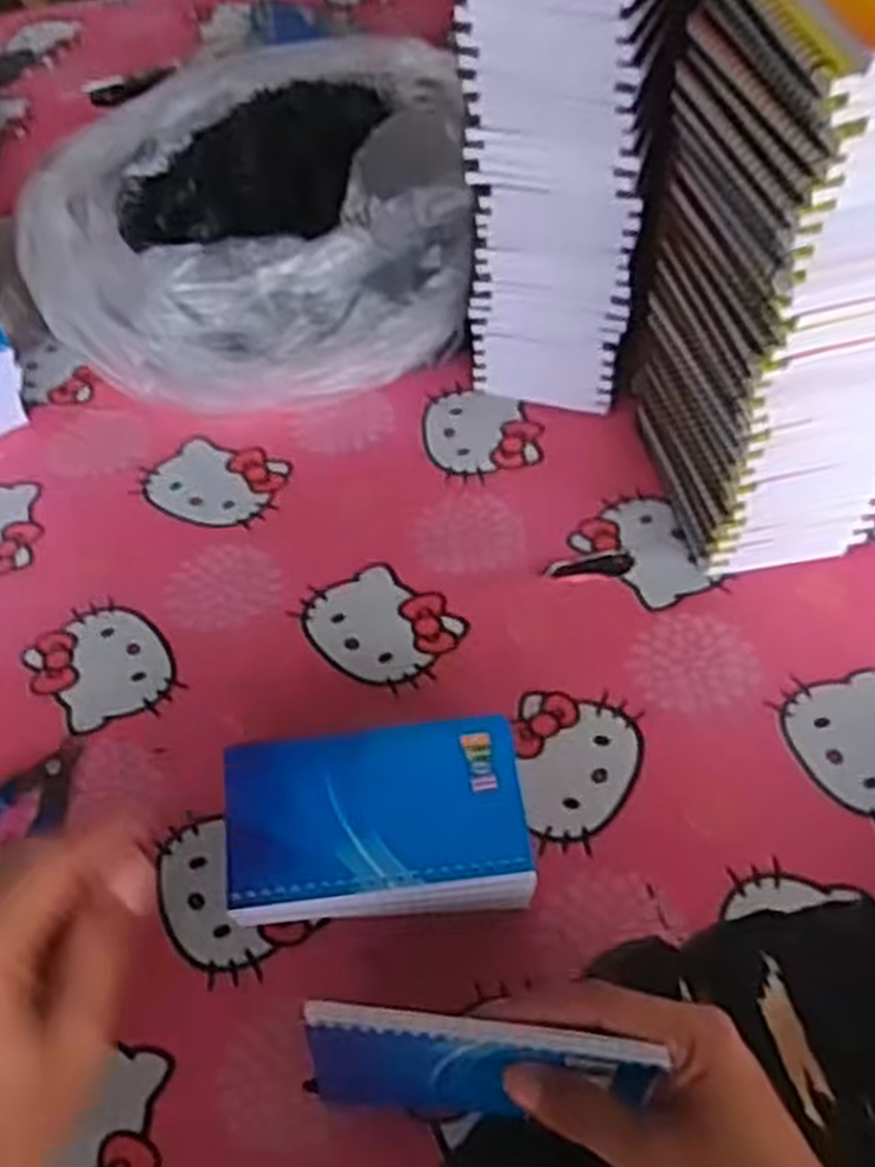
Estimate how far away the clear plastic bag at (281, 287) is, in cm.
73.9
